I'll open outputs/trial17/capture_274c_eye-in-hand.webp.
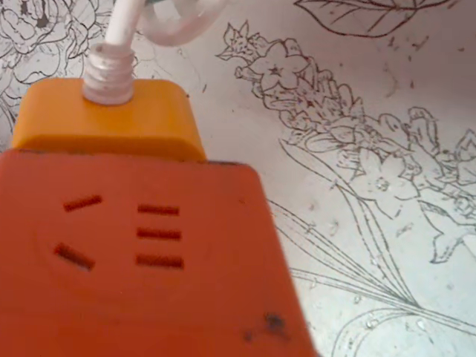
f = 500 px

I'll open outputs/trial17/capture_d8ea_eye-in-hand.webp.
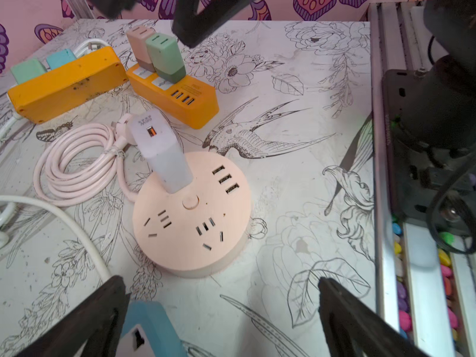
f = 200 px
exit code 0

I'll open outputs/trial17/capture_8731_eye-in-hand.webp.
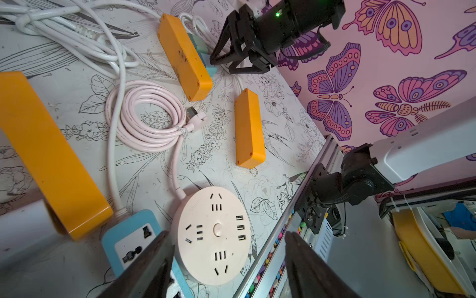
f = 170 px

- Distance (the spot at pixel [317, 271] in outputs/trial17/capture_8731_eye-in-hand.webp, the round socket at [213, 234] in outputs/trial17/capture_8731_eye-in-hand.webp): 0.176 meters
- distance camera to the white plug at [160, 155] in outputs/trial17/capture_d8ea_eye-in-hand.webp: 0.140 meters
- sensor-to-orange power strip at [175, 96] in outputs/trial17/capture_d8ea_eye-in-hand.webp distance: 0.250 meters
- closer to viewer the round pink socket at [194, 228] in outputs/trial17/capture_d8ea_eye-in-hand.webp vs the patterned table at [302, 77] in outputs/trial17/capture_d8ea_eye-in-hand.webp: The round pink socket
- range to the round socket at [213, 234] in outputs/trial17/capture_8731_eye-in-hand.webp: 0.216 meters
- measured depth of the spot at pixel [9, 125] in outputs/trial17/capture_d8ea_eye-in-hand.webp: 0.265 meters
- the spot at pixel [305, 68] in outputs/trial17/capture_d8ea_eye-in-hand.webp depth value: 0.310 meters
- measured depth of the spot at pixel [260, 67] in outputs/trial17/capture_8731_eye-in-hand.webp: 0.295 meters
